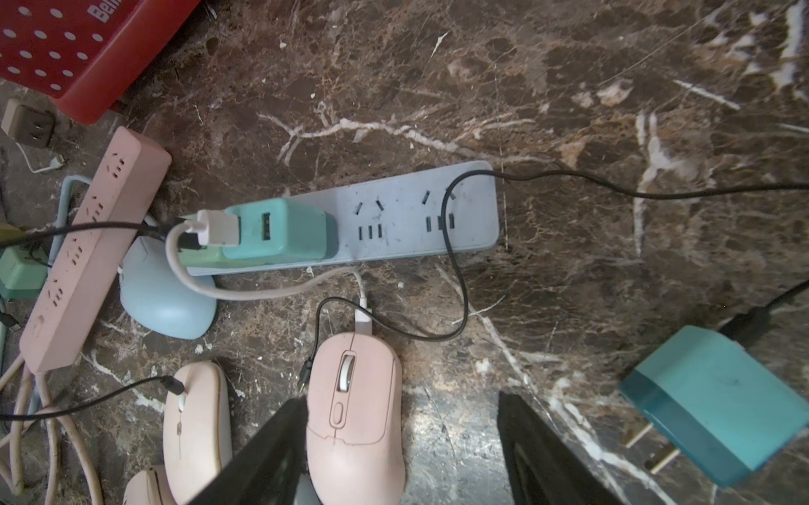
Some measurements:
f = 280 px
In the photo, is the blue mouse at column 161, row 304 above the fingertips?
Yes.
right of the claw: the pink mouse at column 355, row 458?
no
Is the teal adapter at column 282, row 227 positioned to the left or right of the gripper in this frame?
To grasp the teal adapter at column 282, row 227, the jaws have to slide left.
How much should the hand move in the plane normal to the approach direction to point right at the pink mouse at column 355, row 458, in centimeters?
The sideways and vertical offset from the gripper's axis to the pink mouse at column 355, row 458 is 2.7 centimeters to the left and 7.7 centimeters down.
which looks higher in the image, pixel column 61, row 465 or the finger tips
The finger tips are higher in the image.
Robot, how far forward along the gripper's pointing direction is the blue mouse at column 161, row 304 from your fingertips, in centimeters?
Along where the gripper points, the separation between its tips and the blue mouse at column 161, row 304 is 11.4 centimeters.
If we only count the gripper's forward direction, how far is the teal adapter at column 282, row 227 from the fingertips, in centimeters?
The gripper's remaining advance to be level with the teal adapter at column 282, row 227 is 5.9 centimeters.
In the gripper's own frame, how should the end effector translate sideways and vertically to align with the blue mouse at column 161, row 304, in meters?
To center the blue mouse at column 161, row 304 on the tool axis, the gripper moves 0.188 meters to the left and 0.044 meters down.
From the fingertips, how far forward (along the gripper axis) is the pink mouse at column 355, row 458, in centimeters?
Projected onto the approach axis, the distance from the fingertips to the pink mouse at column 355, row 458 comes to 2.9 centimeters.
